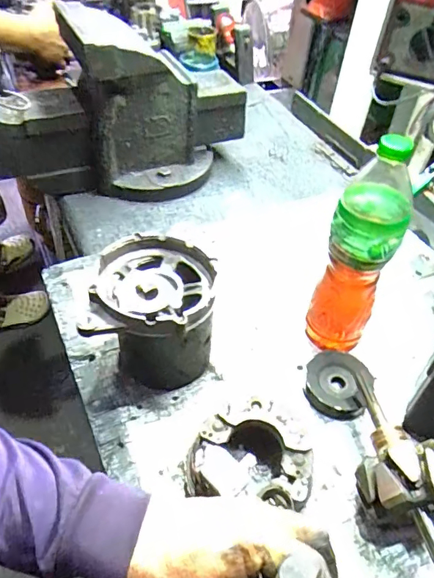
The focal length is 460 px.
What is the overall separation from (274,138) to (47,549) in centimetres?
92.9

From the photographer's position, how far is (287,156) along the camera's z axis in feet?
3.282

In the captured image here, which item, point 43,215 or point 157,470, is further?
point 43,215

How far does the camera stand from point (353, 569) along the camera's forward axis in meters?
0.424

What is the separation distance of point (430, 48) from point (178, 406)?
0.551 meters

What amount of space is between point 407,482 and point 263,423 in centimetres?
13.4

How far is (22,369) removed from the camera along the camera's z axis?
5.361ft

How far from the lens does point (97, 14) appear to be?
83.5cm

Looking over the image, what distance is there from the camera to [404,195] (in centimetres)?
47.7

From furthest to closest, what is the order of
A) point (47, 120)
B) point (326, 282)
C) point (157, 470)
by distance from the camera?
point (47, 120) → point (326, 282) → point (157, 470)

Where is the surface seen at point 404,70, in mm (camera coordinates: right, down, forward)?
(255, -297, 623)

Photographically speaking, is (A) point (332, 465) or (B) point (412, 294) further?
(B) point (412, 294)

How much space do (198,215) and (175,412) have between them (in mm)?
402

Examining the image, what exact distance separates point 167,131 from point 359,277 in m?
0.465

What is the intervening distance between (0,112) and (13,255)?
1198 mm

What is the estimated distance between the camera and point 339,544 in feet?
1.434

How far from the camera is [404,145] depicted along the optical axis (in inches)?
16.81

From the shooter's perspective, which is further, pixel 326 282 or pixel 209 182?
pixel 209 182

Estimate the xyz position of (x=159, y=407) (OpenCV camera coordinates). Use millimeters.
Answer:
(-65, 135, 528)

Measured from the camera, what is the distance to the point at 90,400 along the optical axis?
52.9 cm

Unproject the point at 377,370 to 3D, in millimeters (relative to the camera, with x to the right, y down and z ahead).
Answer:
(212, 108, 607)

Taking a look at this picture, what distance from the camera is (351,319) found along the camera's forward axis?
55.4 cm

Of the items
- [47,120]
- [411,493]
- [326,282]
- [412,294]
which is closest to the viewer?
[411,493]
